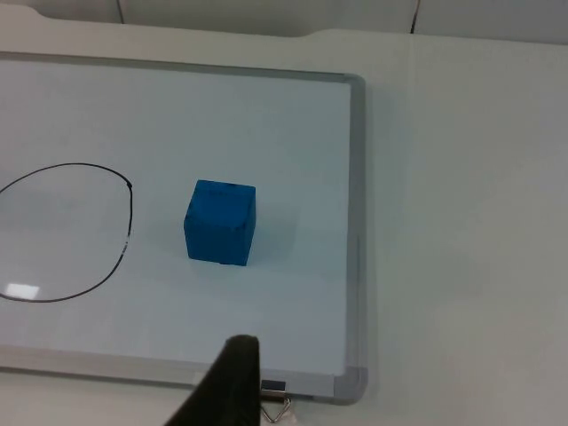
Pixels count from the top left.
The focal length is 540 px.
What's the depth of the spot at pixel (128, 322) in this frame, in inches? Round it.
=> Looking through the camera, the spot at pixel (128, 322) is about 17 inches away.
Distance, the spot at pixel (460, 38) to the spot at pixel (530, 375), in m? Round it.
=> From the spot at pixel (460, 38) to the spot at pixel (530, 375) it is 0.45 metres.
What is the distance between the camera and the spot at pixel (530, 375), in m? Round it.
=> Measured from the camera, the spot at pixel (530, 375) is 0.40 metres away.
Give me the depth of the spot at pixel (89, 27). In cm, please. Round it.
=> The spot at pixel (89, 27) lies at roughly 70 centimetres from the camera.
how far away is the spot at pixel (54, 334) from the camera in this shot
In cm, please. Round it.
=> The distance from the camera to the spot at pixel (54, 334) is 41 centimetres.
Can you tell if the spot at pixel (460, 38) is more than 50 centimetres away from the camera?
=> yes
